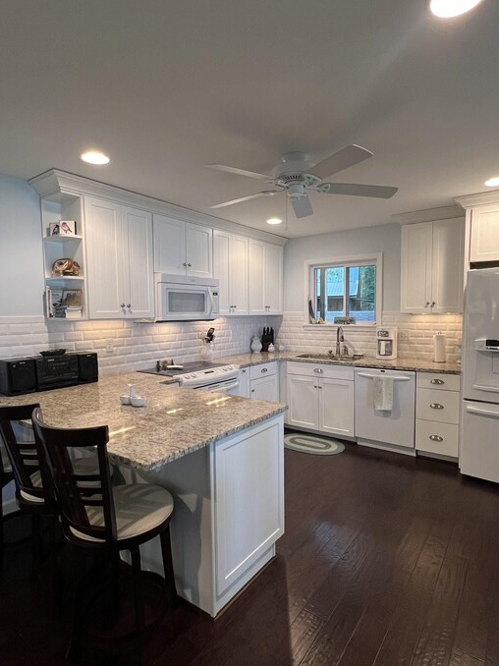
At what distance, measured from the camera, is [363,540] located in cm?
238

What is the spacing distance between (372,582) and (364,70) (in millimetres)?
2504

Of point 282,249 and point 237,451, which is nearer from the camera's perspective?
point 237,451

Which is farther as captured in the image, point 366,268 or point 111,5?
point 366,268

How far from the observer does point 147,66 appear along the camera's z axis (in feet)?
5.08

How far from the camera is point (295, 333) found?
17.2 ft

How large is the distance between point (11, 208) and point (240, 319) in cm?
281

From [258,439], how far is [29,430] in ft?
5.04

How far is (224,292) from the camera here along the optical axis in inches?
167

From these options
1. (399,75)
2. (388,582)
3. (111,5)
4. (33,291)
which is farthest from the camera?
(33,291)

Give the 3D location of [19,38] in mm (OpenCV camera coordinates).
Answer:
(-829, -1060, 1395)

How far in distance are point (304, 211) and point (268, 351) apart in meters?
2.79

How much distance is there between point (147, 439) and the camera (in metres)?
1.68

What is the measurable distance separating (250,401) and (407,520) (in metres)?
1.47

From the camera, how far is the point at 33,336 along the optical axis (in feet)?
9.54

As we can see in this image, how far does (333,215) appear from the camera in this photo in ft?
12.9

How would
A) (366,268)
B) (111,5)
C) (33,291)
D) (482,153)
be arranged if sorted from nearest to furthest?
1. (111,5)
2. (482,153)
3. (33,291)
4. (366,268)

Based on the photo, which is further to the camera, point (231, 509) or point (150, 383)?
point (150, 383)

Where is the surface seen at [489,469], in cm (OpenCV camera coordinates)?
(206, 117, 312)

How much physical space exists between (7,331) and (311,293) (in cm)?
357

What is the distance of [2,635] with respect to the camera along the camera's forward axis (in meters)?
1.73

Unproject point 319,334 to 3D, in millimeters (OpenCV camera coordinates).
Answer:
(955, 23, 5029)

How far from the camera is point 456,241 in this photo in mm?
3686
